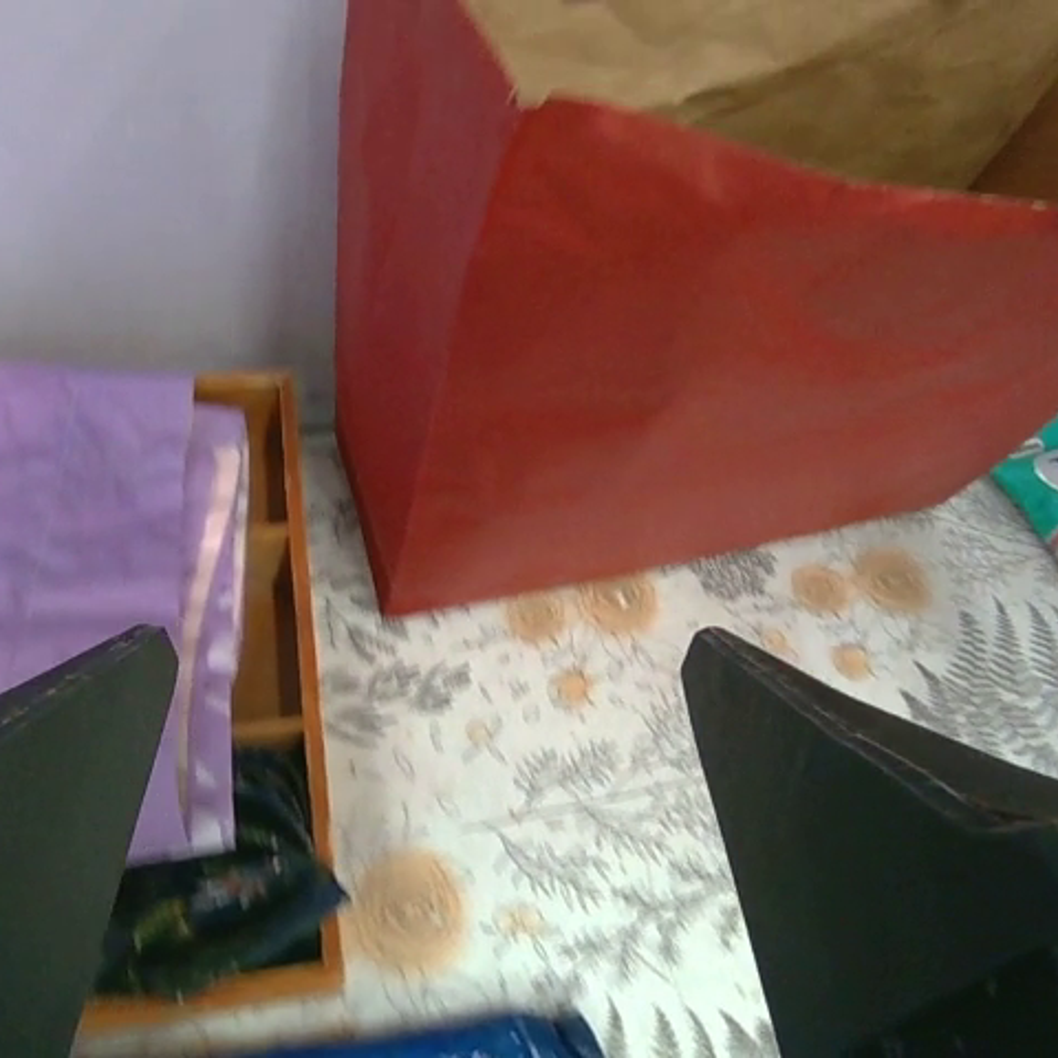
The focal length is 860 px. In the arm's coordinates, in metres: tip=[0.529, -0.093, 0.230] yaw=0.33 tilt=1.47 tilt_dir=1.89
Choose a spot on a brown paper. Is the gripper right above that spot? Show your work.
Brown paper: pixel (867, 89)
Where the gripper would land: (365, 903)
Gap right in the picture ≈ 0.176 m
Gap up in the picture ≈ 0.272 m
Picture right, in the arm's axes = (cos(yaw), sin(yaw)) = (cos(0.33), sin(0.33)) = (0.946, 0.324)
Picture up, in the arm's axes = (-sin(yaw), cos(yaw)) = (-0.324, 0.946)
Move = gap right * picture right + gap up * picture up = 0.176 * (0.946, 0.324) + 0.272 * (-0.324, 0.946) = (0.078, 0.314) m
Goal = tip + move = (0.529, -0.093) + (0.078, 0.314) = (0.607, 0.221) m
Length of the move = sqrt(0.078^2 + 0.314^2) = 0.324 m
Lined up (within 0.02 m)? 0.324 >= 0.02, so no
